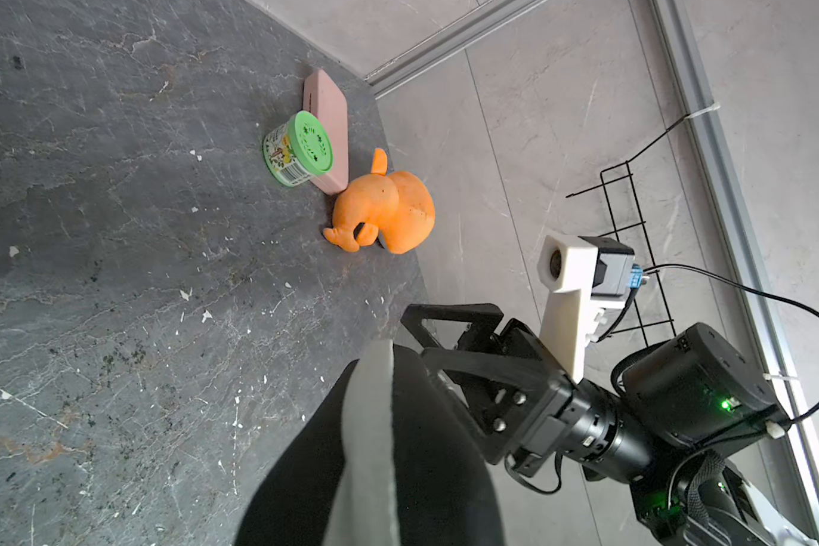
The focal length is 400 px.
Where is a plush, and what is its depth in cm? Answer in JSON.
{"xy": [384, 206], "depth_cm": 57.0}
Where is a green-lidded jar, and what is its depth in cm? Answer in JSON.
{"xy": [296, 146], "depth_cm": 43.2}
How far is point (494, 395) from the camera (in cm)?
27.1
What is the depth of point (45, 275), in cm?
24.9
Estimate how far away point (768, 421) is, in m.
0.249
